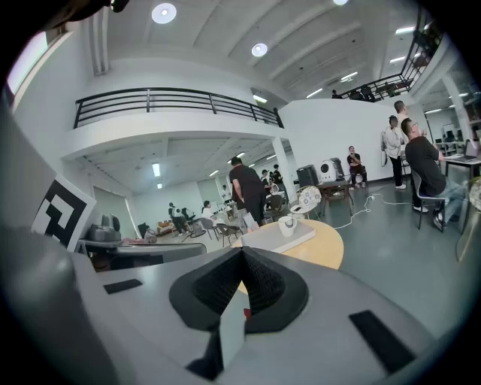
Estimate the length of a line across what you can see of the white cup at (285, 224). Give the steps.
Real size ≈ 10.0 cm
Endpoints: (282, 234), (289, 216)
Size in the image = sqrt((289 - 282)^2 + (234 - 216)^2) = 19 px
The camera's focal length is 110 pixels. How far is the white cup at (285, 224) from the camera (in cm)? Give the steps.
Depth = focal length * real size / size in the image = 110 * 10.0 / 19 = 57.9 cm
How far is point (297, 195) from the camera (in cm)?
382.5
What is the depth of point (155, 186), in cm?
480.7
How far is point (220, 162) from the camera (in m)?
5.192
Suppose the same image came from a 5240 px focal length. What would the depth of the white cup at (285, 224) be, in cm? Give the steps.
Depth = focal length * real size / size in the image = 5240 * 10.0 / 19 = 2757.9 cm
